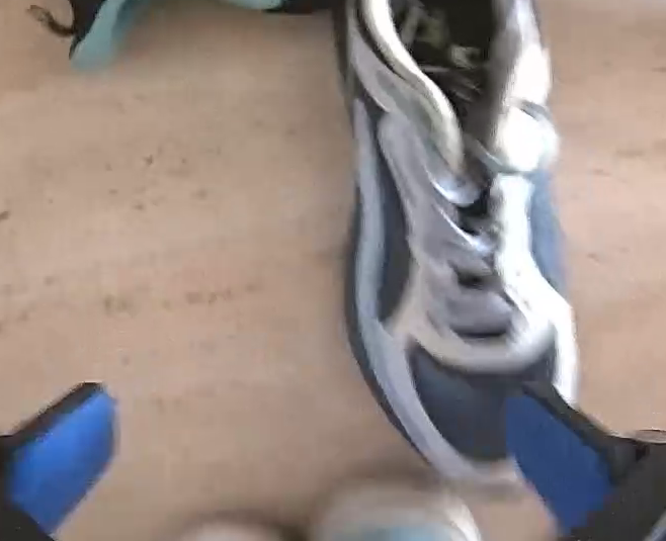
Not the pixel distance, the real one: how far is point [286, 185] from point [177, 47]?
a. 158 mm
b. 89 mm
b. 89 mm
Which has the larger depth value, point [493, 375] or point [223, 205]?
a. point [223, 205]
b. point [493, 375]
a. point [223, 205]
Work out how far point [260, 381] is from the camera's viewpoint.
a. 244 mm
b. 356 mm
b. 356 mm
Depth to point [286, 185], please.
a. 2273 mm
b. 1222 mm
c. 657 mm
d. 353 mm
d. 353 mm
